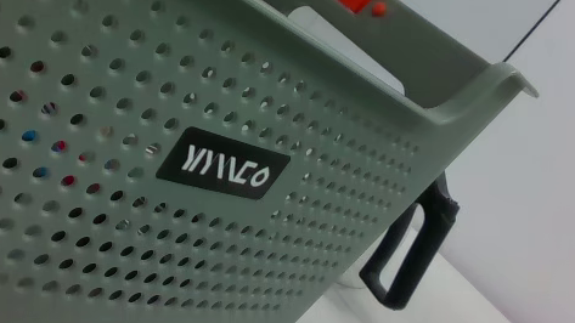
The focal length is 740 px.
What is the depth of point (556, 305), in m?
0.863
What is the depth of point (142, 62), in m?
0.211
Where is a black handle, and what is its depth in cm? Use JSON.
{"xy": [439, 208], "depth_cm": 52.3}
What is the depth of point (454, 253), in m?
0.939
